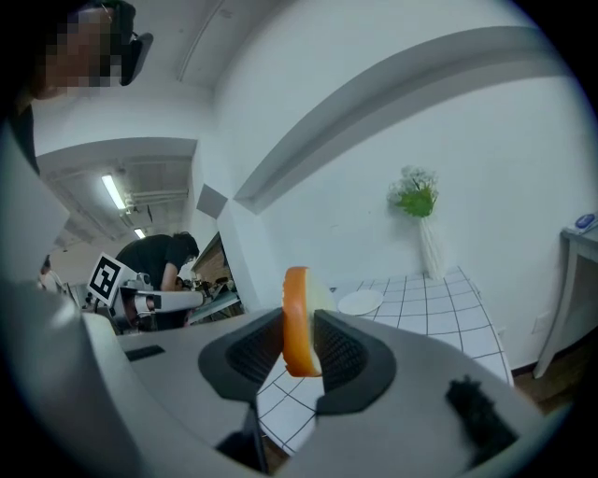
(1) what's the real distance point (379, 316) to point (236, 299)
(Unit: cm) Roughly is fine.
Solution: Around 120 cm
(2) Is the orange-brown crust less than 5 cm out from the lens? Return a boolean.
Solution: False
(3) Give the depth of point (394, 271) relative to the camera. (Unit: cm) Roughly is fine.
Solution: Around 50 cm
